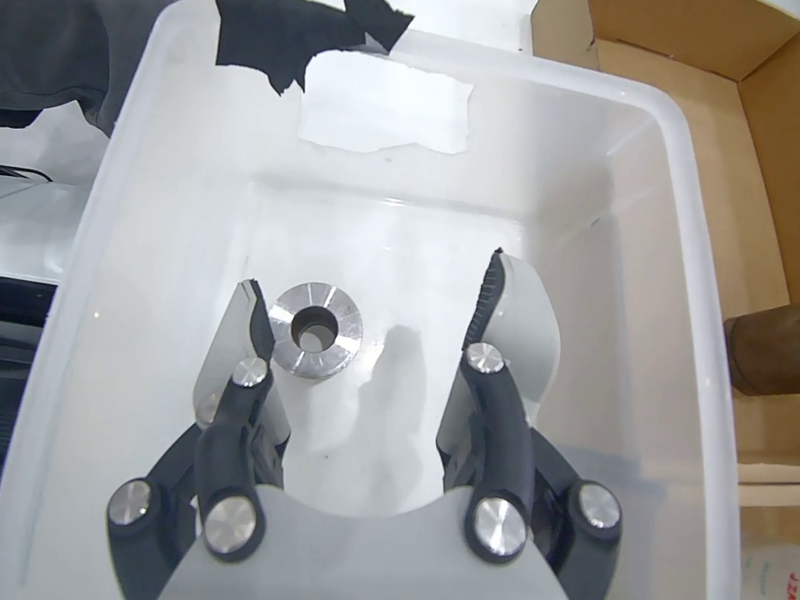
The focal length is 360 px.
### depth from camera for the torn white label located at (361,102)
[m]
0.150

